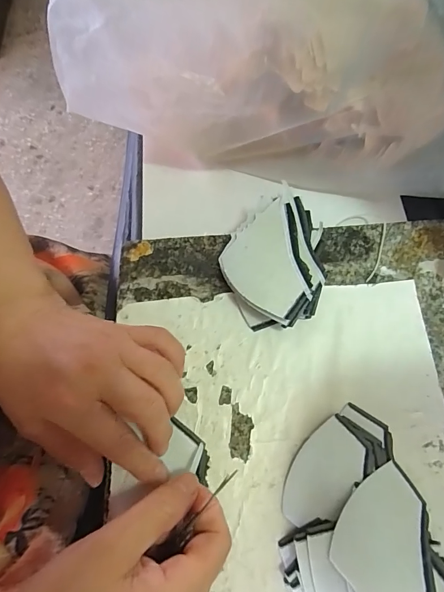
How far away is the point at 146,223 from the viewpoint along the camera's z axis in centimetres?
40.4

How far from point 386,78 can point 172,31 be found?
6.77 inches

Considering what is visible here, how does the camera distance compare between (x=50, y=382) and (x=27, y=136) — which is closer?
(x=50, y=382)

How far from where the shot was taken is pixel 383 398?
0.857 ft

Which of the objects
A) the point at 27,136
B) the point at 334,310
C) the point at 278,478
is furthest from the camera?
the point at 27,136

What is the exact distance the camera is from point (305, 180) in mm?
348

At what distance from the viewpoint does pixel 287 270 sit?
27.0 centimetres

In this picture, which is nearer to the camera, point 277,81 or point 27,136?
point 277,81

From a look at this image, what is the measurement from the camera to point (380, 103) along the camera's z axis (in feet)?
0.869

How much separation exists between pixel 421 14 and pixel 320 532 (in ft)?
1.246

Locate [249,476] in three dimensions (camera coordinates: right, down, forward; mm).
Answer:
(21, 128, 260)

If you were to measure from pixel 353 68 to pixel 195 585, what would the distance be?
345mm

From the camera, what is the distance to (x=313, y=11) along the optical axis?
22.8cm

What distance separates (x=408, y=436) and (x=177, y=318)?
19.8 cm

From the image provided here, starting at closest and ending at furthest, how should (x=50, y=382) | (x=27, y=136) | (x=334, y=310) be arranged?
1. (x=50, y=382)
2. (x=334, y=310)
3. (x=27, y=136)

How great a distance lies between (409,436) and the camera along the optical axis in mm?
253

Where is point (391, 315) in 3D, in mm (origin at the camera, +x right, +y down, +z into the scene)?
(139, 15, 278)

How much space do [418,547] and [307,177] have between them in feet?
1.001

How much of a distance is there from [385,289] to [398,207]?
0.098m

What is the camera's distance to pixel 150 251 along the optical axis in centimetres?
32.1

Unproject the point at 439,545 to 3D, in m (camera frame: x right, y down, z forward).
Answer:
(0.143, 0.163, 0.227)

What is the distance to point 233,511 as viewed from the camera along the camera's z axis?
0.838 feet
